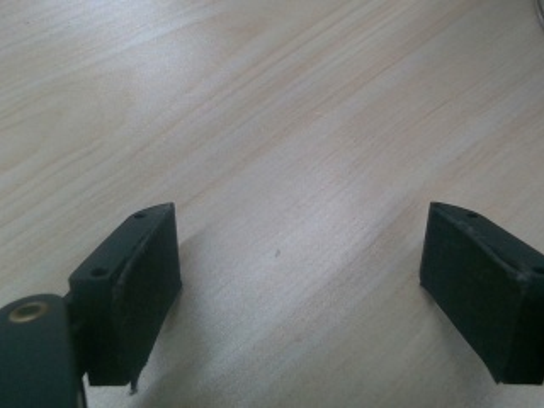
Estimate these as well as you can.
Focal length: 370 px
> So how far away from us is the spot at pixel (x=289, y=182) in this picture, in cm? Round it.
About 13 cm.
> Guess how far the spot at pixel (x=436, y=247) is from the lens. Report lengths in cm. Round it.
Looks like 9 cm.
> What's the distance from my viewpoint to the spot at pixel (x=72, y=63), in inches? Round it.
Looks like 6 in.
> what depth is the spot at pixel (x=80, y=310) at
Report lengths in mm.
About 64 mm from the camera.
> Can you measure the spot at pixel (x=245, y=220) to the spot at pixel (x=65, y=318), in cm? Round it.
7 cm
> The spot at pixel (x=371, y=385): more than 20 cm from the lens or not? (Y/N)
N
